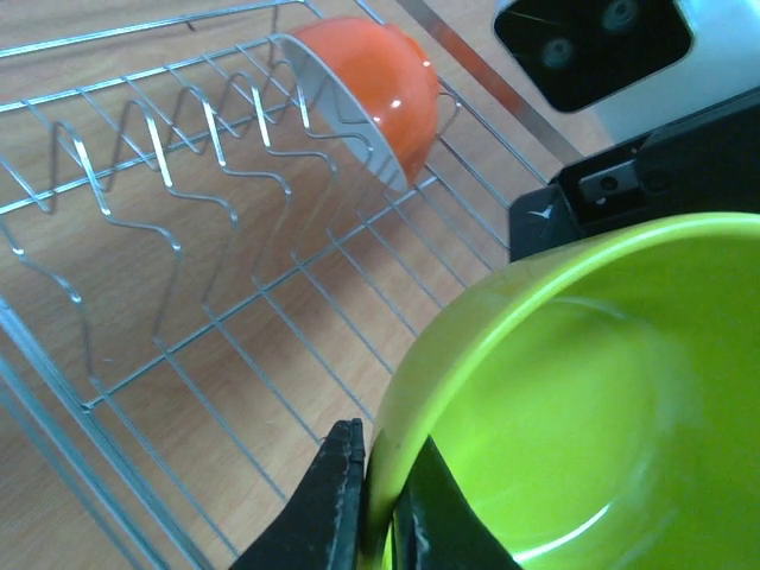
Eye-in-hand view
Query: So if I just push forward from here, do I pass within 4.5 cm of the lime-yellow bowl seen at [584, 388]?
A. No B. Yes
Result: A. No
